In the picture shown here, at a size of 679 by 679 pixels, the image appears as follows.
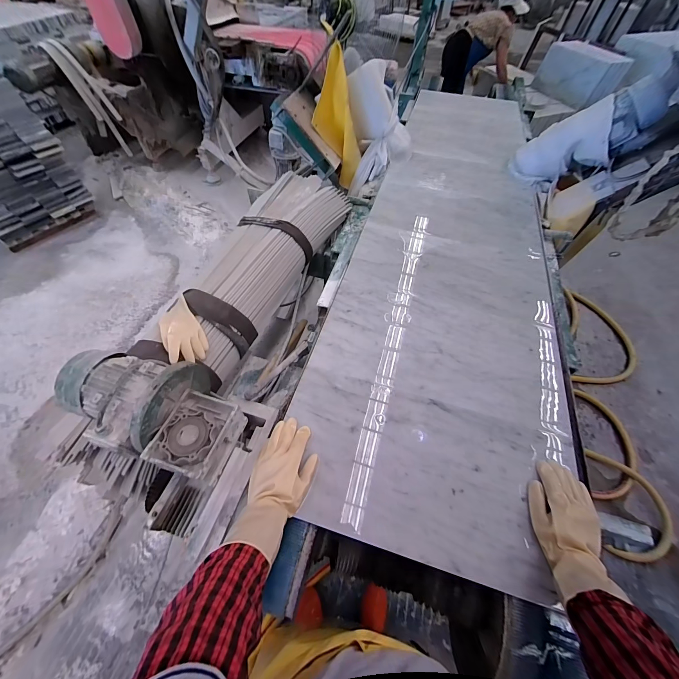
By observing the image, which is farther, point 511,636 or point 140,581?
point 140,581

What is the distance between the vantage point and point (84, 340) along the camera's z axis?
1.61m

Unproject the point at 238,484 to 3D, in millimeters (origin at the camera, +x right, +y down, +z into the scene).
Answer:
(-207, 297, 586)

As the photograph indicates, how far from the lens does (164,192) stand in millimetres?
2319

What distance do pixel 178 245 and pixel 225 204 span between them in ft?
1.84

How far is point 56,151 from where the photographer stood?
176.8cm

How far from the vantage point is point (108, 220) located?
2187 mm

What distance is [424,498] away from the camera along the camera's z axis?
1.781 feet

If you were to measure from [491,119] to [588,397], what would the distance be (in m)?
1.73

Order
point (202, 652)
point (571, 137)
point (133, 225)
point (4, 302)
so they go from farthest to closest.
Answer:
point (133, 225) > point (4, 302) > point (571, 137) > point (202, 652)

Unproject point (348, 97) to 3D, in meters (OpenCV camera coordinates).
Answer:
(0.035, -0.936, 1.103)

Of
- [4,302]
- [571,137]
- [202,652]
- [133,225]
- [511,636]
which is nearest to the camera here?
[202,652]

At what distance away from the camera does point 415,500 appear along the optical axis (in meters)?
0.54

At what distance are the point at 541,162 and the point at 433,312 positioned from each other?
894 millimetres

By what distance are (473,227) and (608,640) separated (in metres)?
1.02

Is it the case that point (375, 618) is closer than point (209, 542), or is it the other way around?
point (209, 542)

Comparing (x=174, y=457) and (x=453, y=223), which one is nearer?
(x=174, y=457)

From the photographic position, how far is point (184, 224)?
85.39 inches

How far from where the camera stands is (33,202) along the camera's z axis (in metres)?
1.84

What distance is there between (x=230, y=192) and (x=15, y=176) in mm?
1284

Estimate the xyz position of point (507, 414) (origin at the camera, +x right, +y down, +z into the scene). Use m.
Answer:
(0.380, 0.169, 0.645)

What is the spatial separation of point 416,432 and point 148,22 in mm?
2821

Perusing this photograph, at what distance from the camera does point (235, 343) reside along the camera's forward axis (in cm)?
87.6
